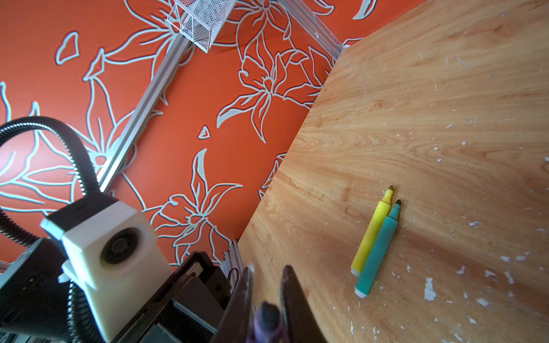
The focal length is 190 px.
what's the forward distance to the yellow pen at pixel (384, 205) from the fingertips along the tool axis About 14.5 cm.
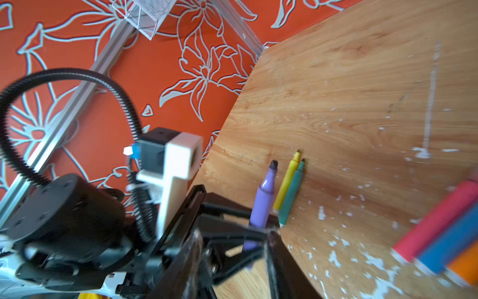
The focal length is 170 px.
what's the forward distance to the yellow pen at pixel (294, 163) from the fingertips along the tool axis About 21.0 cm.
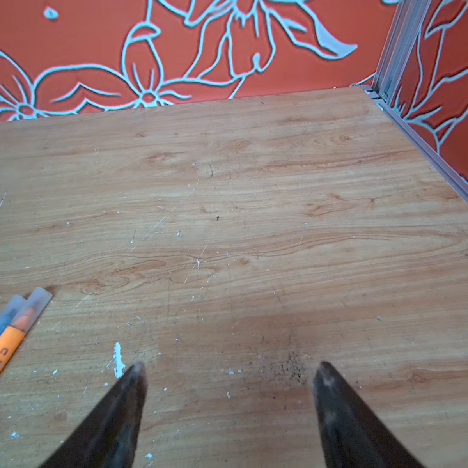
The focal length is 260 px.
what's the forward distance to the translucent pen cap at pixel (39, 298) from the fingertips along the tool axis About 12.9 cm.
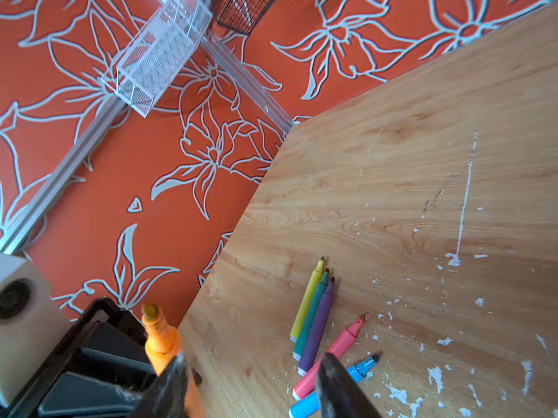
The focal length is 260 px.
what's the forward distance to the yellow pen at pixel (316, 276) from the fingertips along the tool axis About 24.1 cm.
